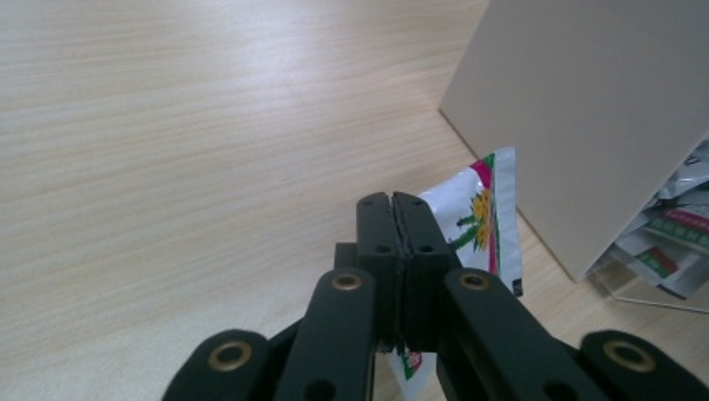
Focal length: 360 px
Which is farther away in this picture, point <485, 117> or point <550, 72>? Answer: point <485, 117>
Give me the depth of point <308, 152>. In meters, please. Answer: 0.187
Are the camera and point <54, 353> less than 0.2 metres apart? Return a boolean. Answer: True
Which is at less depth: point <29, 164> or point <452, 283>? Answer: point <452, 283>
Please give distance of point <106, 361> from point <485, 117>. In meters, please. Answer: 0.198
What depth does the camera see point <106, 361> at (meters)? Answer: 0.119
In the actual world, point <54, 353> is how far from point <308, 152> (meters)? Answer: 0.126
